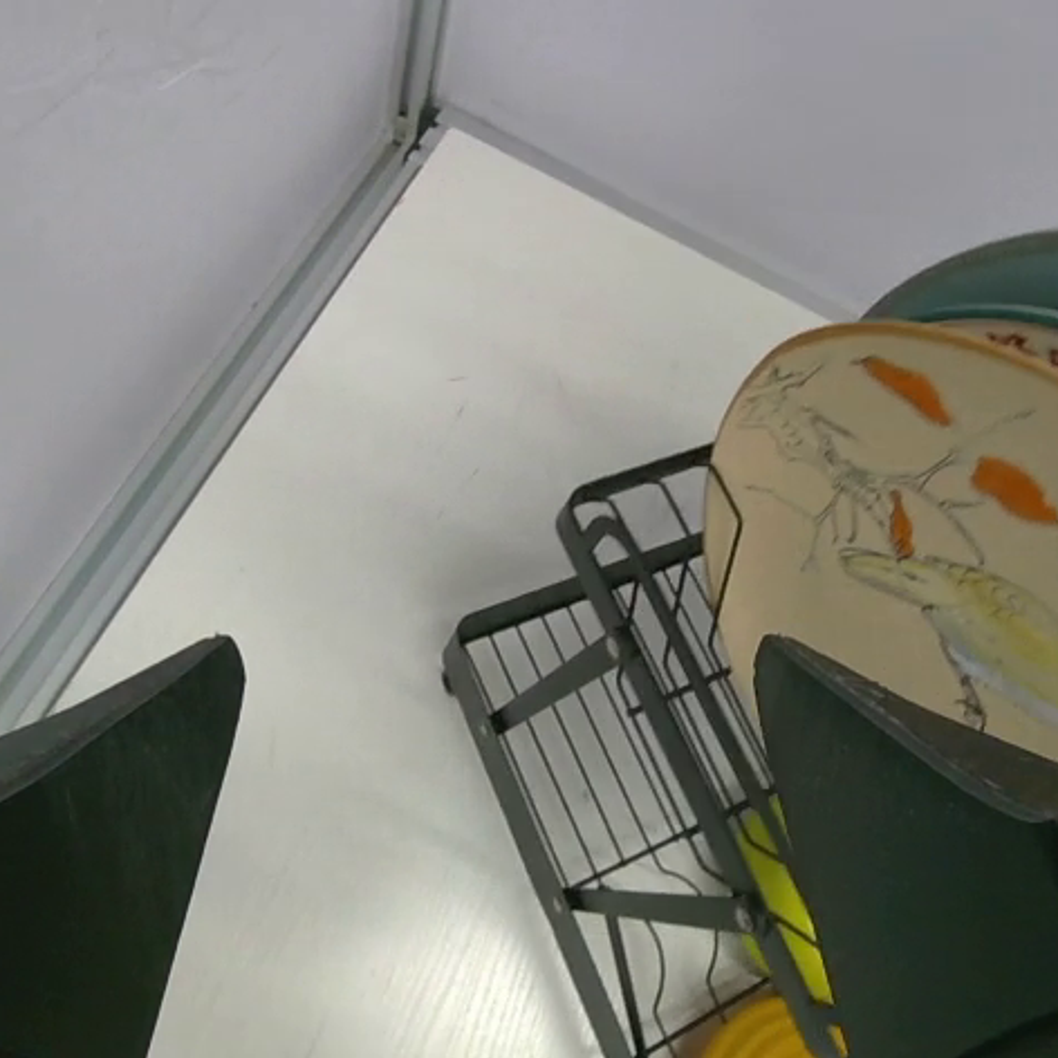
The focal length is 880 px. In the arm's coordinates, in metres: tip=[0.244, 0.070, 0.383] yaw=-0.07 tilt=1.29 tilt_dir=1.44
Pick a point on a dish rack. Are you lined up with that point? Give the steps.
Dish rack: at (606, 716)
Spot straight below the gripper: (370, 838)
Gap right in the image ≈ 0.139 m
Gap up in the image ≈ 0.074 m
Image right, in the arm's axes = (cos(yaw), sin(yaw)) = (cos(-0.07), sin(-0.07)) = (0.998, -0.070)
Image up, in the arm's axes = (-sin(yaw), cos(yaw)) = (0.070, 0.998)
Move = gap right * image right + gap up * image up = 0.139 * (0.998, -0.070) + 0.074 * (0.070, 0.998) = (0.144, 0.064) m
New position = tip + move = (0.244, 0.070) + (0.144, 0.064) = (0.388, 0.134) m
Distance to move = sqrt(0.144^2 + 0.064^2) = 0.158 m
Lined up (within 0.02 m)? 0.158 >= 0.02, so no
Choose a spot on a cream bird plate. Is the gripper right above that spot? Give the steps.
Cream bird plate: at (971, 527)
Spot straight below the gripper: (370, 838)
Gap right in the image ≈ 0.141 m
Gap up in the image ≈ 0.057 m
Image right, in the arm's axes = (cos(yaw), sin(yaw)) = (cos(-0.07), sin(-0.07)) = (0.998, -0.070)
Image up, in the arm's axes = (-sin(yaw), cos(yaw)) = (0.070, 0.998)
Move = gap right * image right + gap up * image up = 0.141 * (0.998, -0.070) + 0.057 * (0.070, 0.998) = (0.145, 0.047) m
New position = tip + move = (0.244, 0.070) + (0.145, 0.047) = (0.389, 0.117) m
Distance to move = sqrt(0.145^2 + 0.047^2) = 0.152 m
Lined up (within 0.02 m)? 0.152 >= 0.02, so no
